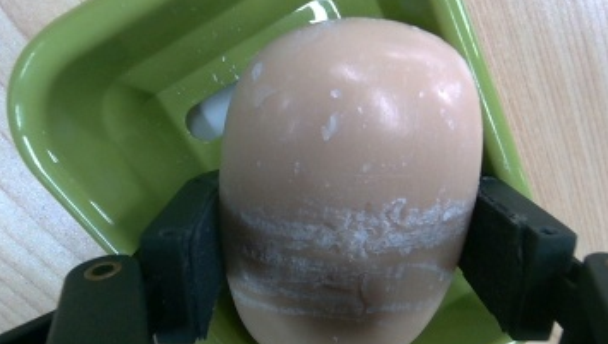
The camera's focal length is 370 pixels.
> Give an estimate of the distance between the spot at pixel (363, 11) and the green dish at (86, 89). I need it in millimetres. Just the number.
66
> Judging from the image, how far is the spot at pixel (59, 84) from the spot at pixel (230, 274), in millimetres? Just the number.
52
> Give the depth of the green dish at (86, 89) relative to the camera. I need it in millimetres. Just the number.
86
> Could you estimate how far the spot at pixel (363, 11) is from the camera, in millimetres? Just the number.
90
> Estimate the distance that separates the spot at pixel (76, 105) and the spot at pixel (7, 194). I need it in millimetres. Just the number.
48
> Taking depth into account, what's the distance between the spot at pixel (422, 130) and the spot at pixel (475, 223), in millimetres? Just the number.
29
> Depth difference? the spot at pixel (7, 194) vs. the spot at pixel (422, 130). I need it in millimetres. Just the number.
39
